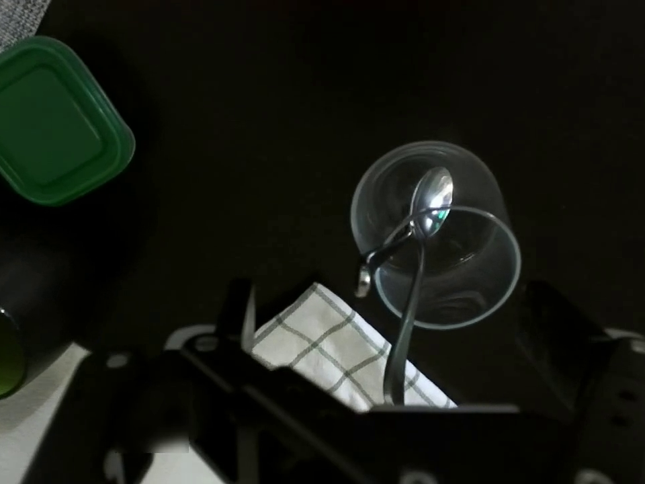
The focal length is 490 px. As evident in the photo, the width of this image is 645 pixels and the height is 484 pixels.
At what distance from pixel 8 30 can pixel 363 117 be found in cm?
22.9

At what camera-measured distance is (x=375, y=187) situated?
329 mm

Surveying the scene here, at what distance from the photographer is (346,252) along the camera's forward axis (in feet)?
1.19

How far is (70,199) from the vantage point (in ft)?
1.02

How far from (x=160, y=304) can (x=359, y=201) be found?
182mm

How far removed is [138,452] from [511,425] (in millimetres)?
76

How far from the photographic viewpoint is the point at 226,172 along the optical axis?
33.8 cm

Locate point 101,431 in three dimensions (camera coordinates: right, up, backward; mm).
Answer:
(-39, -33, -84)

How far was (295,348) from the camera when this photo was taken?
0.38 metres

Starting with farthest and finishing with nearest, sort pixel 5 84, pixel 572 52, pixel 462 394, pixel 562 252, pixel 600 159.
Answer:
pixel 462 394 > pixel 562 252 > pixel 600 159 > pixel 572 52 > pixel 5 84

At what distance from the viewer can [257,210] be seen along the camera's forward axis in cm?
35.0

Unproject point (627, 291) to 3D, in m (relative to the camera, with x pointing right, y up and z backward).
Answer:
(0.220, -0.036, -0.372)

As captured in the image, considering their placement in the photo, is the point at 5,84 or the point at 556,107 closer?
the point at 5,84

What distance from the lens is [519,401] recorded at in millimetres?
422

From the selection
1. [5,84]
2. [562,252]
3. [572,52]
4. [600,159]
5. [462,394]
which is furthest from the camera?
[462,394]

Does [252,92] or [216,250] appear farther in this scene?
[216,250]

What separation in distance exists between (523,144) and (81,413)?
1.009 ft

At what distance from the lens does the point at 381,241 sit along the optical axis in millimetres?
325

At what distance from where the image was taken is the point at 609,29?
29.4cm

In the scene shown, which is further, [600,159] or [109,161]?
[600,159]

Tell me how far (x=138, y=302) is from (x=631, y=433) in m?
0.36

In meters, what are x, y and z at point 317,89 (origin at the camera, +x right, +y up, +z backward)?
(-0.003, 0.096, -0.312)

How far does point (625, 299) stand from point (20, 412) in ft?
1.46
